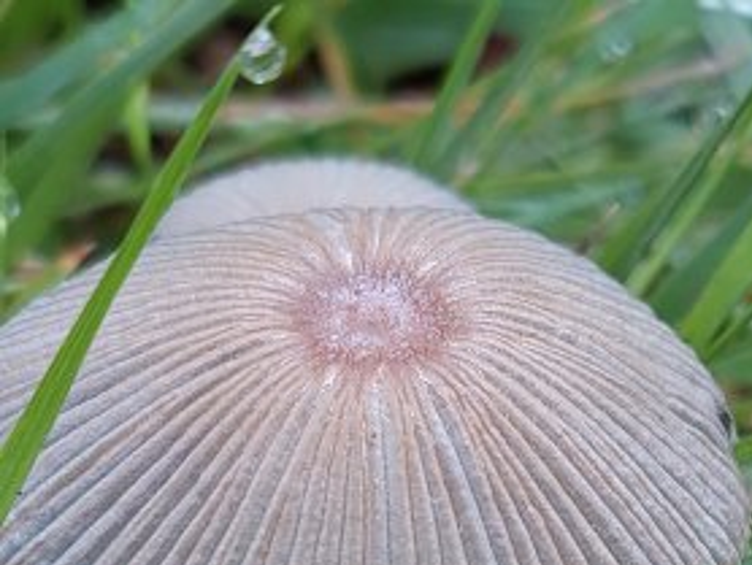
Question: How far from the camera would you say the mushroom cap near <301, 193> is in mm? Reply in plain English.
Answer: That's 113 mm.

